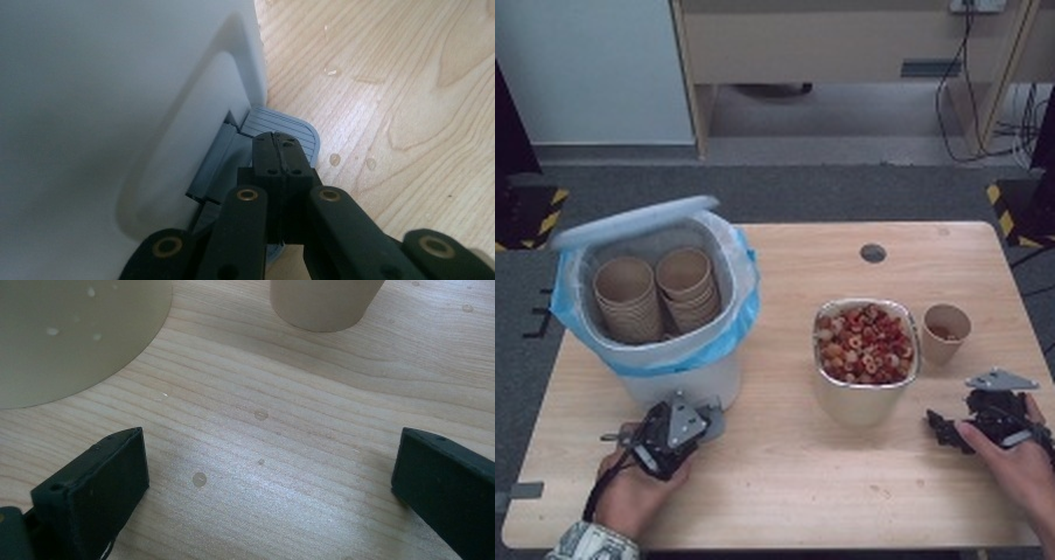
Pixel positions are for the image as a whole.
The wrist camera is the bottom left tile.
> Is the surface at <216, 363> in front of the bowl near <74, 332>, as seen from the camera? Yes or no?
No.
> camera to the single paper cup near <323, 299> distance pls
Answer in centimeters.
I'd say 11 centimeters.
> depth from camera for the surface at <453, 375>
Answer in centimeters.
I'd say 12 centimeters.
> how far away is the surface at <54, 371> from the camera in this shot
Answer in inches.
Somewhere near 4 inches.
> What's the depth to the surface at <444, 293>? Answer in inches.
Roughly 6 inches.
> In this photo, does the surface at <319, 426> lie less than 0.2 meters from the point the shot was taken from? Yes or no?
Yes.
